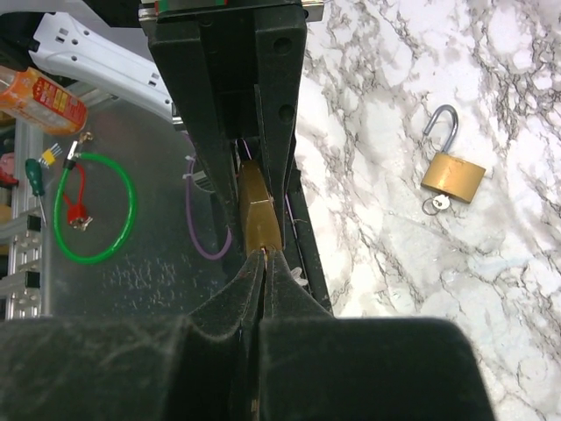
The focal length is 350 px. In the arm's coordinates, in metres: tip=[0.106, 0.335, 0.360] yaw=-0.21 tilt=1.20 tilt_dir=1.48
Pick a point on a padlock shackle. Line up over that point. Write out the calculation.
Padlock shackle: pixel (444, 107)
Going straight down, the gripper lands at: (355, 302)
Error right in the image: about 0.140 m
Error up in the image: about 0.244 m
Image right, in the arm's axes = (cos(yaw), sin(yaw)) = (cos(-0.21), sin(-0.21)) = (0.978, -0.208)
Image up, in the arm's axes = (-sin(yaw), cos(yaw)) = (0.208, 0.978)
Move = error right * image right + error up * image up = 0.140 * (0.978, -0.208) + 0.244 * (0.208, 0.978) = (0.188, 0.210) m
Goal = tip + move = (0.106, 0.335) + (0.188, 0.210) = (0.294, 0.545) m
Length of the move = sqrt(0.188^2 + 0.210^2) = 0.282 m
Already lined up (within 0.02 m)? 0.282 >= 0.02, so no
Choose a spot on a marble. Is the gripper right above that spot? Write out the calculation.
Marble: pixel (476, 265)
Going straight down, the gripper lands at: (355, 302)
Error right in the image: about 0.155 m
Error up in the image: about 0.040 m
Image right, in the arm's axes = (cos(yaw), sin(yaw)) = (cos(-0.21), sin(-0.21)) = (0.978, -0.208)
Image up, in the arm's axes = (-sin(yaw), cos(yaw)) = (0.208, 0.978)
Move = error right * image right + error up * image up = 0.155 * (0.978, -0.208) + 0.040 * (0.208, 0.978) = (0.160, 0.007) m
Goal = tip + move = (0.106, 0.335) + (0.160, 0.007) = (0.266, 0.342) m
Length of the move = sqrt(0.160^2 + 0.007^2) = 0.160 m
Lined up (within 0.02 m)? 0.160 >= 0.02, so no
